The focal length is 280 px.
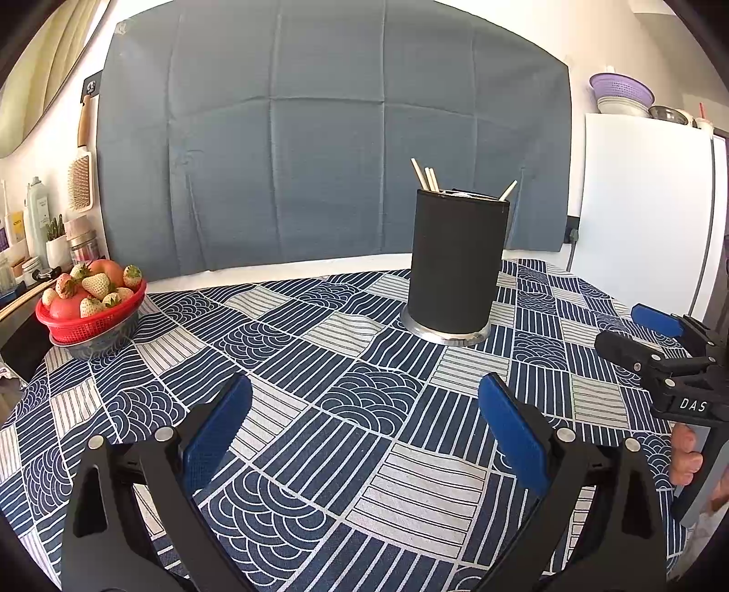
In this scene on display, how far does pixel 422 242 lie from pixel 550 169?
60.2 cm

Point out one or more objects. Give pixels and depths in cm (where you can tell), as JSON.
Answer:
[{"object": "blue patterned tablecloth", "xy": [346, 410], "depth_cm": 21.5}, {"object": "grey cloth", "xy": [327, 137], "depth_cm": 43.3}, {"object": "white fridge", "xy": [647, 214]}, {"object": "black cylindrical utensil holder", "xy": [457, 264], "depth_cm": 26.9}]

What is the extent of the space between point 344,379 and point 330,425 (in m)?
0.056

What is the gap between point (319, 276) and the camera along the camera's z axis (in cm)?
47.3

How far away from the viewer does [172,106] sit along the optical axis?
0.324 metres

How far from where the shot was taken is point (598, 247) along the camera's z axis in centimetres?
61.7

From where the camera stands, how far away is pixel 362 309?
0.369 meters

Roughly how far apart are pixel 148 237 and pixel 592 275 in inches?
45.18

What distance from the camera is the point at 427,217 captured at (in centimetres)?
27.2

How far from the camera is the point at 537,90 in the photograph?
471 millimetres

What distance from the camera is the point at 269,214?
18.44 inches

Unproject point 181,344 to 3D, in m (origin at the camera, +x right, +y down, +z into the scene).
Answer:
(-0.217, 0.057, 0.280)

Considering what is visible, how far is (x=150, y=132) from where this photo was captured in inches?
13.06

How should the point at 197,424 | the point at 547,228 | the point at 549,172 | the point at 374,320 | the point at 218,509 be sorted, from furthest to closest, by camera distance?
the point at 547,228 → the point at 549,172 → the point at 374,320 → the point at 218,509 → the point at 197,424

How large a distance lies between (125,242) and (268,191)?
320mm

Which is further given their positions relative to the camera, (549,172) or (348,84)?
(549,172)

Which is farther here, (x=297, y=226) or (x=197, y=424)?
(x=297, y=226)

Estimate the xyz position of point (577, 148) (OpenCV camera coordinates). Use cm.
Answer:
(64.6, -44.8, 57.2)
